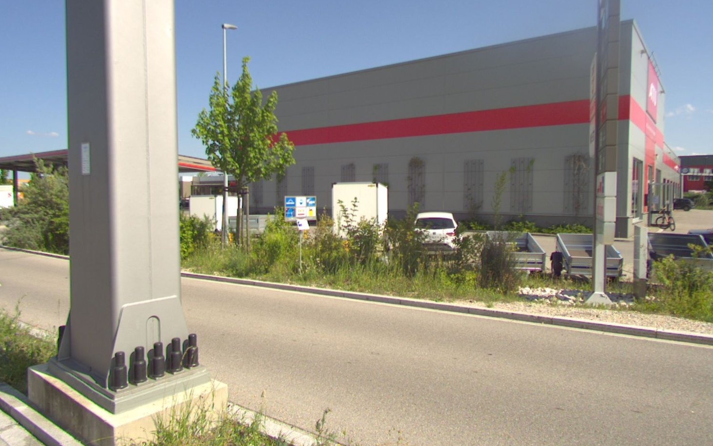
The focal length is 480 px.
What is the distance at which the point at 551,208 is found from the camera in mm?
22470

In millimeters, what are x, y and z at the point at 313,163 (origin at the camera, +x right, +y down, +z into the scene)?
(-2755, -3771, 30928)

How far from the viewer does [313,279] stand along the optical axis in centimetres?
941

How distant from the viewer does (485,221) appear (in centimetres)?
2427

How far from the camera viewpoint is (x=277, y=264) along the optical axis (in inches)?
417

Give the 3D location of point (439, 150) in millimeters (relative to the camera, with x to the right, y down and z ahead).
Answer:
(4463, -3788, 25683)

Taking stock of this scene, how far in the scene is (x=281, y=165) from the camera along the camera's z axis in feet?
45.5

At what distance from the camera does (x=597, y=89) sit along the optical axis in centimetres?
910

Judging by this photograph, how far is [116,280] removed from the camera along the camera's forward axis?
10870mm

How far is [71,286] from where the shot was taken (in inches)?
394

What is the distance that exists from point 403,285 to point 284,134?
7.43m

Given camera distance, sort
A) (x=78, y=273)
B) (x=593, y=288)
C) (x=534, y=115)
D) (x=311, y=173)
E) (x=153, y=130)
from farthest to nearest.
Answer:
(x=311, y=173) > (x=534, y=115) > (x=78, y=273) > (x=593, y=288) > (x=153, y=130)

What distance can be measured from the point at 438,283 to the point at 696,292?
4122 mm

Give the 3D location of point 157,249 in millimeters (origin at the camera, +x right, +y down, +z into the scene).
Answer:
(-1357, 175, 3239)

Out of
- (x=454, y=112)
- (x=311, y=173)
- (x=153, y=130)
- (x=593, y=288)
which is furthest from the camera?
(x=311, y=173)

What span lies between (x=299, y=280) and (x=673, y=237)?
892 cm

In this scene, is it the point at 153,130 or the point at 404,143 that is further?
the point at 404,143

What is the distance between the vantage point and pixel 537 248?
1084cm

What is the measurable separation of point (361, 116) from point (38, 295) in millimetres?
21806

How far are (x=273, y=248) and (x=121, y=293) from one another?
3326mm

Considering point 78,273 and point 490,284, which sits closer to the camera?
point 490,284

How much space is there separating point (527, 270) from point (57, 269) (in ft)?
39.3

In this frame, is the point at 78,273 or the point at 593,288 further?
the point at 78,273
